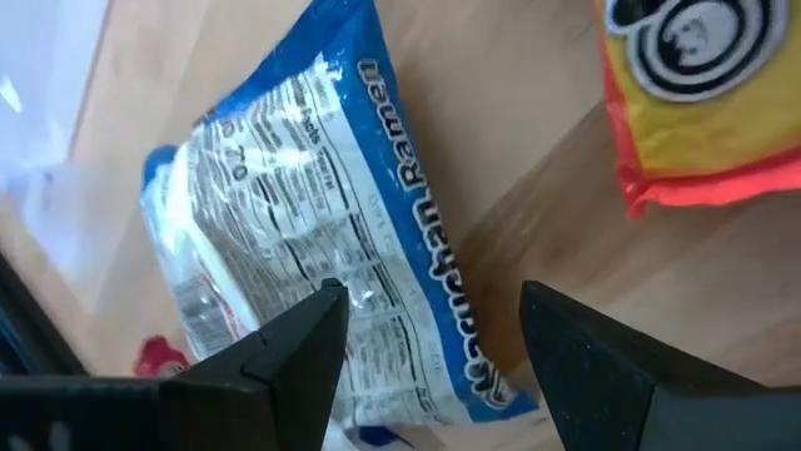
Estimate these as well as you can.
Coming at the blue-and-white Maruchan ramen packet at [314, 238] from the side opposite the orange-yellow packet at [707, 100]: is that the left or right in the camera image? Answer: Left
Would sliding the orange-yellow packet at [707, 100] rightward in the image start closing the horizontal gap to the blue-and-white Maruchan ramen packet at [314, 238]? Answer: No
Suppose a depth sensor read the blue-and-white Maruchan ramen packet at [314, 238] as exactly as far away as the orange-yellow packet at [707, 100], and the reading for the orange-yellow packet at [707, 100] was accurate. Was the reading for the blue-and-white Maruchan ramen packet at [314, 238] too low or too high? Answer: Too low
